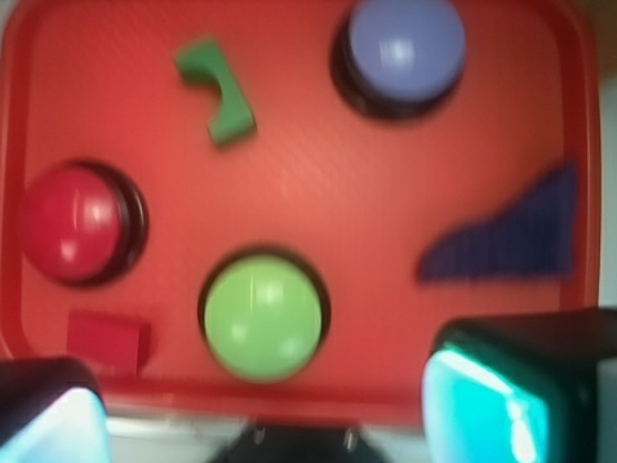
<question>If the red button at [70, 219] were nudged toward the picture's centre line, which way would it travel, left or right?</question>
<answer>right</answer>
<question>Taking error as where the robot ended minus where it should be, in image x increasing rightward: if it should be at the green button at [262, 314] but ended at the red button at [70, 219], is the error negative or positive?</question>
<answer>negative</answer>
<question>If the photo is flipped horizontally, on which side of the green button at [262, 314] would the lavender button at [405, 27] appear: left or right?</question>
<answer>left</answer>
<question>If a lid made to fit the red tray at [349, 191] were put over the lavender button at [405, 27], would it be too small?</question>
<answer>no</answer>
<question>Assuming grippers parked at each side edge of the image and the closer one picks things up, will the left gripper pick up the lavender button at [405, 27]?</question>
<answer>no</answer>
